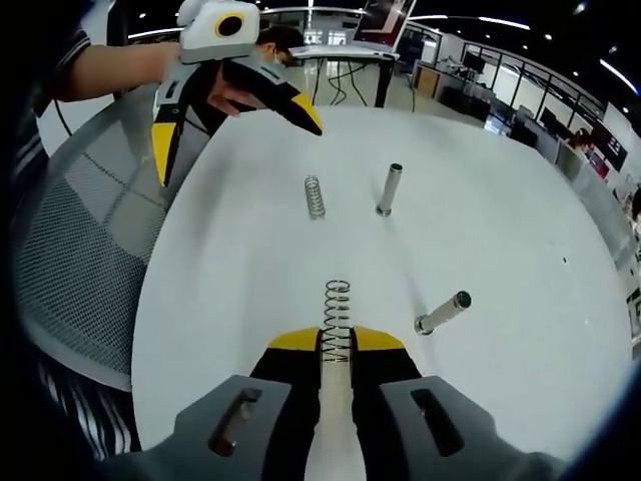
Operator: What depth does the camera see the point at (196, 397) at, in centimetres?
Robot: 10.0
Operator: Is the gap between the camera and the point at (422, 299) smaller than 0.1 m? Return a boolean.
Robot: False
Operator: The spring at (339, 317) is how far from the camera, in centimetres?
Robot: 14.9
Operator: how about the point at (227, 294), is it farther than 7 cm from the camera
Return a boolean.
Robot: True
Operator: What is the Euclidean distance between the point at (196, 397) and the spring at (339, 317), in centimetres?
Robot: 13.0
